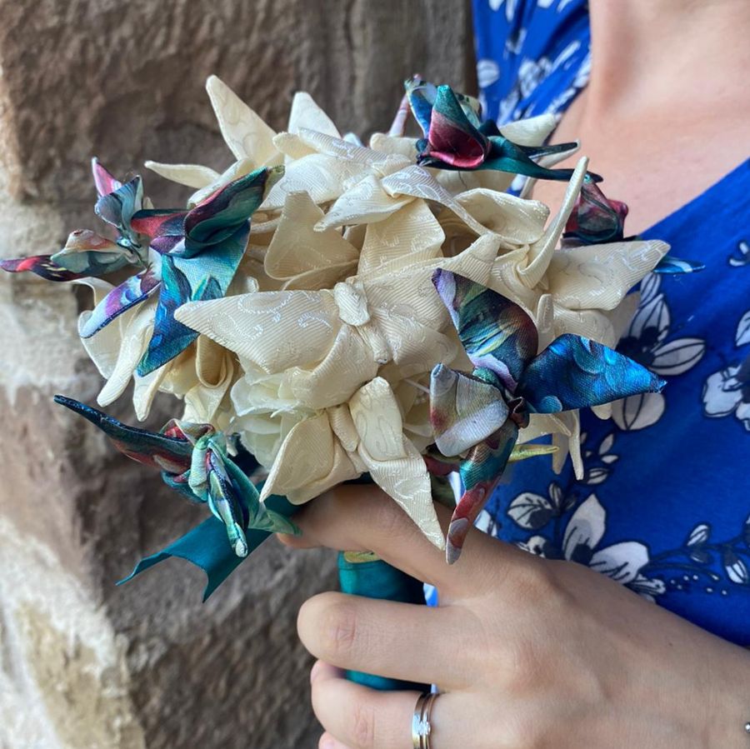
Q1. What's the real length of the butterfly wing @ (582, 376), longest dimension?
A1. Around 1.8in, longest side.

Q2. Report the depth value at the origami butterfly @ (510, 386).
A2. Approximately 13.8in.

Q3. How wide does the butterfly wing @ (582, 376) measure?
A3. That'd be about 0.9in.

